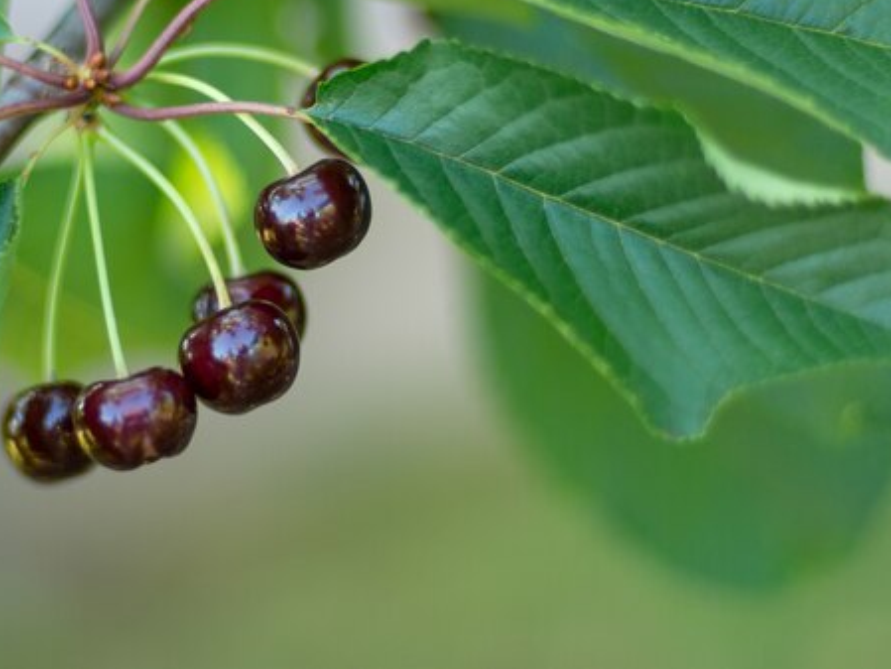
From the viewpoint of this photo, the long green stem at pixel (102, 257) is 15.7 inches away.
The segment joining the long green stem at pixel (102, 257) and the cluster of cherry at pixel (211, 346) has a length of 1.4 inches.
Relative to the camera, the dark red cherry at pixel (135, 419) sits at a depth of 14.7 inches.
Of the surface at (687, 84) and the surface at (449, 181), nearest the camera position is the surface at (449, 181).
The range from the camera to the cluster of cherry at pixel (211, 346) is 14.7 inches.
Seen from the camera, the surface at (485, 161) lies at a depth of 14.2 inches.
